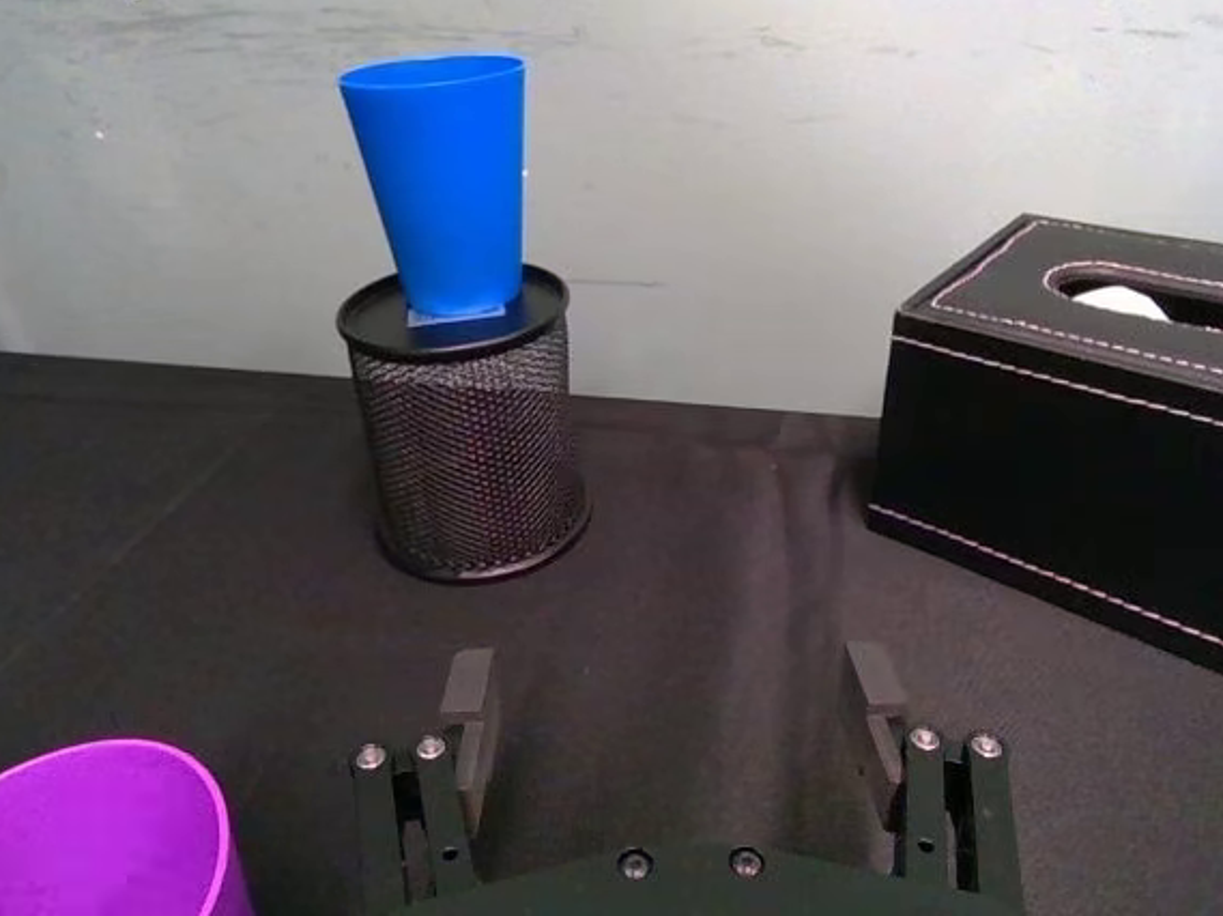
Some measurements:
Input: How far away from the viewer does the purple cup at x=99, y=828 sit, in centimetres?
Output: 17.1cm.
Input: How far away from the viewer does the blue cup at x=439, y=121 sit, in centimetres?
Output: 26.0cm.
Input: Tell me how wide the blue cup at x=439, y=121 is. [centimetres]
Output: 4.9cm.
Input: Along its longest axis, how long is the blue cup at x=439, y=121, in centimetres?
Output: 9.5cm.
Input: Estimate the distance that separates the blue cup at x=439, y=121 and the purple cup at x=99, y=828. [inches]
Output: 8.0in.
